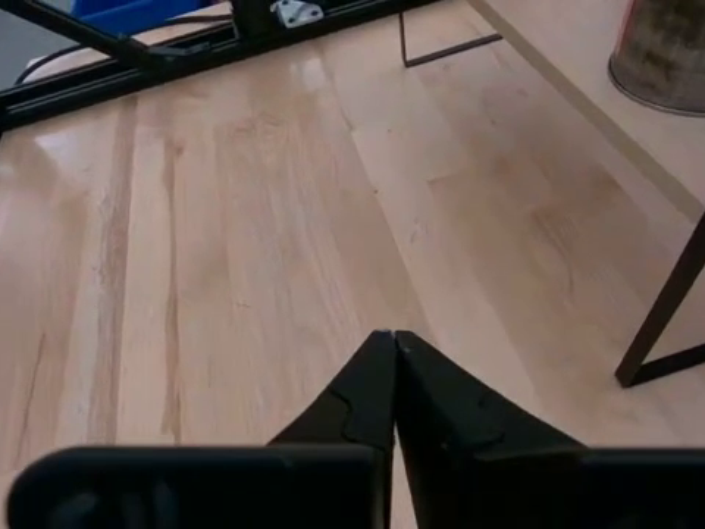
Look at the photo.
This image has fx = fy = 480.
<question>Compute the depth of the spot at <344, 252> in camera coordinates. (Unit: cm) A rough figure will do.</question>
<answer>40cm</answer>
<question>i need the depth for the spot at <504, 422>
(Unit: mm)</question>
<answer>64mm</answer>
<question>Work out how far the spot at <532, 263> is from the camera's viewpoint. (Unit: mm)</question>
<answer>359mm</answer>
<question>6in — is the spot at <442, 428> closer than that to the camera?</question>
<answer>yes</answer>
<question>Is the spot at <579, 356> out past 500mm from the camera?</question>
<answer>no</answer>
